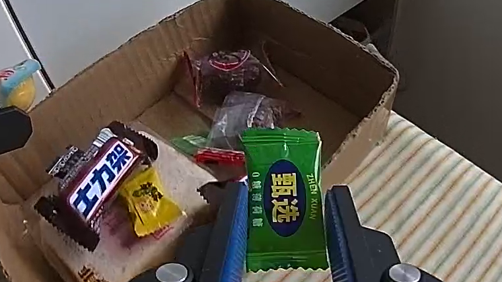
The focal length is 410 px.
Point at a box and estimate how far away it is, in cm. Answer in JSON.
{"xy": [359, 139], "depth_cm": 23.1}
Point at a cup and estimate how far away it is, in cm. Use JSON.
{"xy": [6, 86], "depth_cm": 14.2}
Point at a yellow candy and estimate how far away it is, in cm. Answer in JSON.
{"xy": [146, 205], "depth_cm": 20.7}
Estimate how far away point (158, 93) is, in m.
0.321
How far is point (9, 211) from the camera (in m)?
0.236
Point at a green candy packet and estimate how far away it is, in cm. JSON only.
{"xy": [283, 201], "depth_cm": 11.6}
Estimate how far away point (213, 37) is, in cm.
34.0
